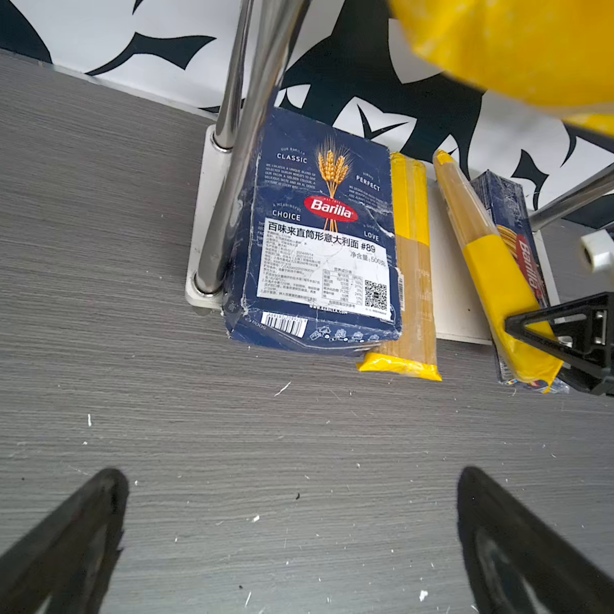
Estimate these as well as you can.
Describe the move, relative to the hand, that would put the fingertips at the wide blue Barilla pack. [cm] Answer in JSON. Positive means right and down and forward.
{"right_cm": 3.2, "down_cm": -0.2, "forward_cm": 22.6}
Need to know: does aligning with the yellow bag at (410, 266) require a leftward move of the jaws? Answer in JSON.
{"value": false}
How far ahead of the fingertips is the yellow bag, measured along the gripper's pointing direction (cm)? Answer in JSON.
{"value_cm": 28.2}
